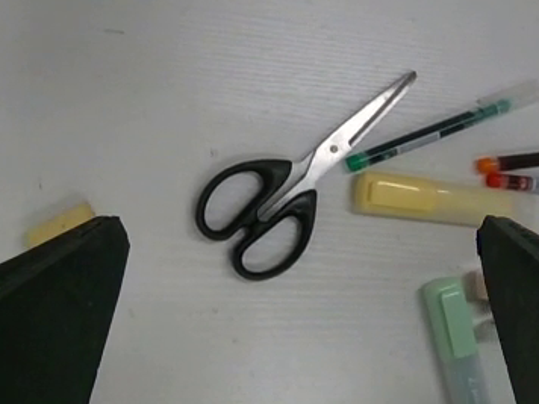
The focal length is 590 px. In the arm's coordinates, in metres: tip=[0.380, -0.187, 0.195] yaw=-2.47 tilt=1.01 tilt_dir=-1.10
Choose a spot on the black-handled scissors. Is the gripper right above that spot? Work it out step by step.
Black-handled scissors: pixel (285, 197)
Where the gripper would land: (212, 222)
Error right in the image ~ 0.040 m
Error up in the image ~ 0.014 m
Image right, in the arm's axes = (cos(yaw), sin(yaw)) = (cos(-2.47), sin(-2.47)) = (-0.783, -0.622)
Image up, in the arm's axes = (-sin(yaw), cos(yaw)) = (0.622, -0.783)
Move = error right * image right + error up * image up = 0.040 * (-0.783, -0.622) + 0.014 * (0.622, -0.783) = (-0.023, -0.036) m
Target = tip + move = (0.380, -0.187) + (-0.023, -0.036) = (0.357, -0.223) m
Distance to move = sqrt((-0.023)**2 + (-0.036)**2) = 0.043 m
Lined up (within 0.02 m)? 0.043 >= 0.02, so no
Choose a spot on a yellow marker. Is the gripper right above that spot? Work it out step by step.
Yellow marker: pixel (383, 194)
Where the gripper would land: (212, 222)
Error right in the image ~ 0.094 m
Error up in the image ~ 0.016 m
Image right, in the arm's axes = (cos(yaw), sin(yaw)) = (cos(-2.47), sin(-2.47)) = (-0.783, -0.622)
Image up, in the arm's axes = (-sin(yaw), cos(yaw)) = (0.622, -0.783)
Move = error right * image right + error up * image up = 0.094 * (-0.783, -0.622) + 0.016 * (0.622, -0.783) = (-0.064, -0.071) m
Target = tip + move = (0.380, -0.187) + (-0.064, -0.071) = (0.316, -0.258) m
Distance to move = sqrt((-0.064)**2 + (-0.071)**2) = 0.096 m
Lined up (within 0.02 m)? 0.096 >= 0.02, so no
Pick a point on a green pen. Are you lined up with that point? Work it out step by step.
Green pen: pixel (524, 94)
Where the gripper would land: (212, 222)
Error right in the image ~ 0.199 m
Error up in the image ~ 0.082 m
Image right, in the arm's axes = (cos(yaw), sin(yaw)) = (cos(-2.47), sin(-2.47)) = (-0.783, -0.622)
Image up, in the arm's axes = (-sin(yaw), cos(yaw)) = (0.622, -0.783)
Move = error right * image right + error up * image up = 0.199 * (-0.783, -0.622) + 0.082 * (0.622, -0.783) = (-0.105, -0.188) m
Target = tip + move = (0.380, -0.187) + (-0.105, -0.188) = (0.275, -0.375) m
Distance to move = sqrt((-0.105)**2 + (-0.188)**2) = 0.215 m
Lined up (within 0.02 m)? 0.215 >= 0.02, so no
